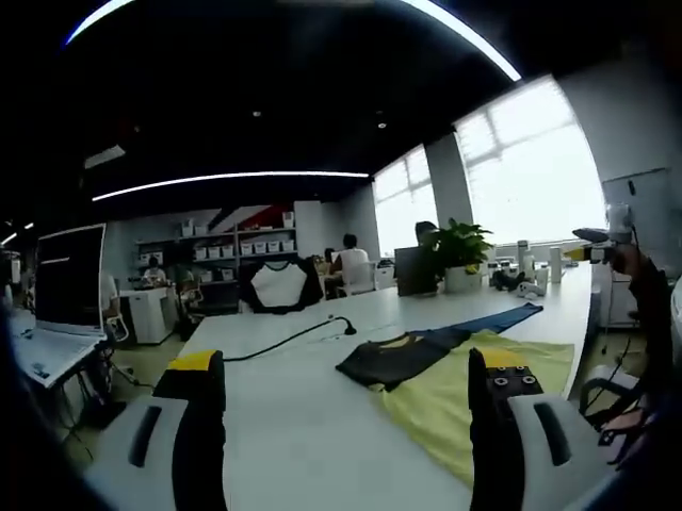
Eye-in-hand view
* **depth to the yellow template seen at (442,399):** 26.9 cm
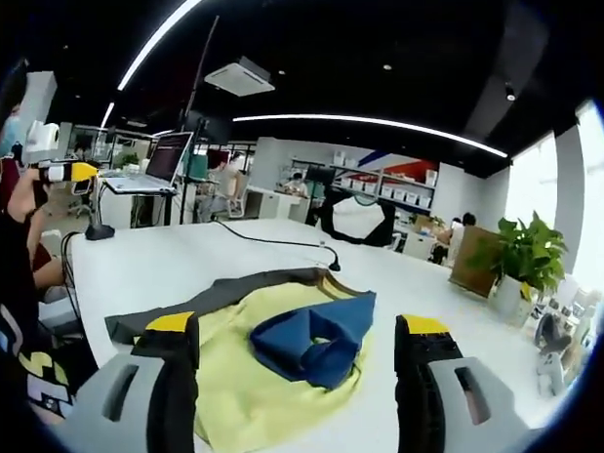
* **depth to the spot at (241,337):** 24.5 cm
